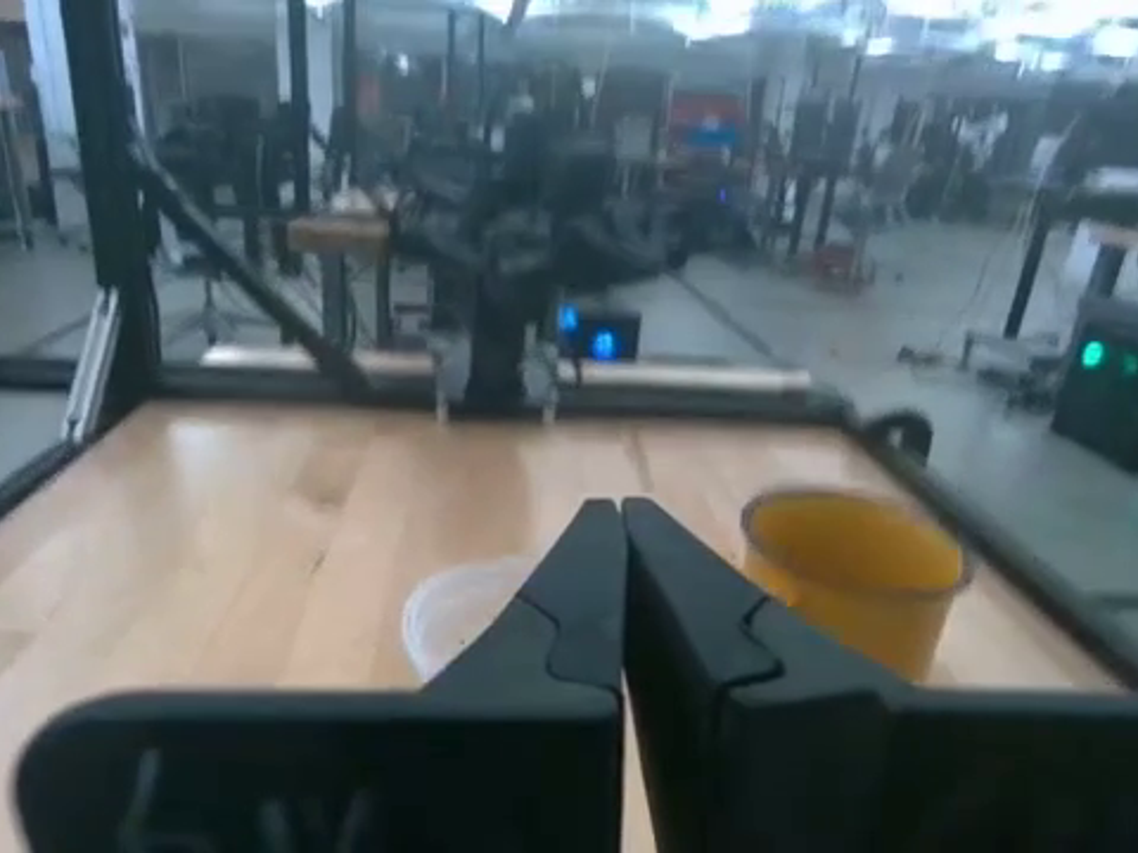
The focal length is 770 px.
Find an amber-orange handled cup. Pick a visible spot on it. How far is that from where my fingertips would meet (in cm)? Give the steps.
Where the fingertips would meet: at (612, 557), depth ≈ 10.9 cm
Amber-orange handled cup: at (854, 560), depth ≈ 43.7 cm
Forward = object depth - fingertip depth = 43.7 - 10.9 = 32.8 cm
Right of the fingertips ≈ 17.0 cm
Down from the fingertips ≈ 5.8 cm
Distance = sqrt(forward^2 + right^2 + down^2) = sqrt(32.8^2 + 17.0^2 + 5.8^2) = 37.4 cm
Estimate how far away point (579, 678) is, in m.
0.06
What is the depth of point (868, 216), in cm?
465.0
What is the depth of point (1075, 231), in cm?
382.8
